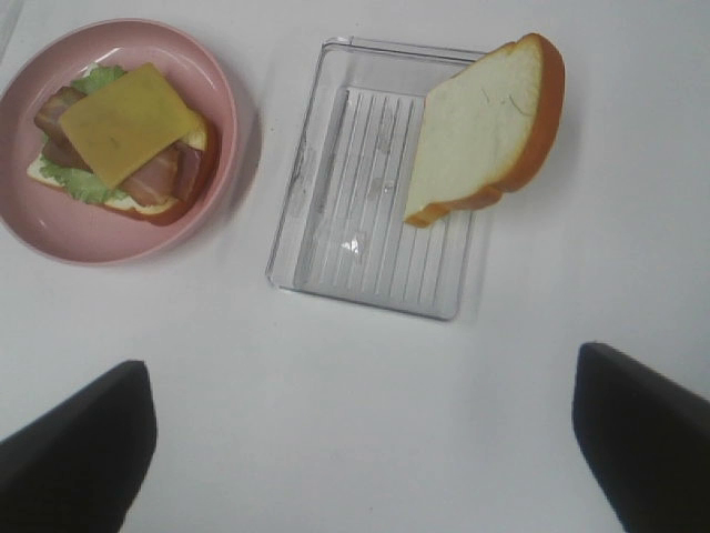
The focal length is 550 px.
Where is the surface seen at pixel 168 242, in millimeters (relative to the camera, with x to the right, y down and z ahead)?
(-139, -2, 413)

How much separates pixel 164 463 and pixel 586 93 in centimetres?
42.4

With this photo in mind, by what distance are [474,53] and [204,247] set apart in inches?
10.03

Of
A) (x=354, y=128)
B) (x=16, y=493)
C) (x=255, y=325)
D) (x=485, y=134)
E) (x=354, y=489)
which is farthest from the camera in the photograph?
(x=354, y=128)

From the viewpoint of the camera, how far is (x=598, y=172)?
0.423 meters

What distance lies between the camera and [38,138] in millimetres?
463

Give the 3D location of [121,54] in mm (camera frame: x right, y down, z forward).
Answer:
(-199, -163, 477)

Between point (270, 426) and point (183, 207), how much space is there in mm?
178

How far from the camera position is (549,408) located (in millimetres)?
384

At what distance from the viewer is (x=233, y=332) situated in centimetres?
41.9

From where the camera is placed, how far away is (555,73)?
0.317 metres

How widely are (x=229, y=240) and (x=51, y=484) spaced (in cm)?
36.2

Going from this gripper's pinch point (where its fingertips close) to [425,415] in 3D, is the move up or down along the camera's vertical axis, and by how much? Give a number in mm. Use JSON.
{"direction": "down", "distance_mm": 88}

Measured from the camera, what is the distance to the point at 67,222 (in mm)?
448

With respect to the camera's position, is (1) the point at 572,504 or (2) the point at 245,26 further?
(2) the point at 245,26

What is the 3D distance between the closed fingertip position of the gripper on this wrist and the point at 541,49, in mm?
270

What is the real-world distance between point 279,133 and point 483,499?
31.2 centimetres

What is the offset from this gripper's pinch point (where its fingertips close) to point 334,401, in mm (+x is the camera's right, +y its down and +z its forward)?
(-15, 81, 279)

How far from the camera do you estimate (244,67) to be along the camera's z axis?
1.565 feet

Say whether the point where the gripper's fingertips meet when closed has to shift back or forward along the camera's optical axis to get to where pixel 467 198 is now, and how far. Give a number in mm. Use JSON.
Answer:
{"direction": "forward", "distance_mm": 228}

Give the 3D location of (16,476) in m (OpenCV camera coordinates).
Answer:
(-0.046, 0.031, 0.076)

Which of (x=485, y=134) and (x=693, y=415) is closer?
(x=693, y=415)

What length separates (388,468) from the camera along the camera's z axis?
1.263ft

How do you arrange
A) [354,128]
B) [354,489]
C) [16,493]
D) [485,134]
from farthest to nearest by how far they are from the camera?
[354,128]
[354,489]
[485,134]
[16,493]

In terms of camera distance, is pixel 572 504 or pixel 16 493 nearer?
pixel 16 493

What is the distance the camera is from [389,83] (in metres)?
0.451

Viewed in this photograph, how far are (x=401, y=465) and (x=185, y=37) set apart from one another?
14.40 inches
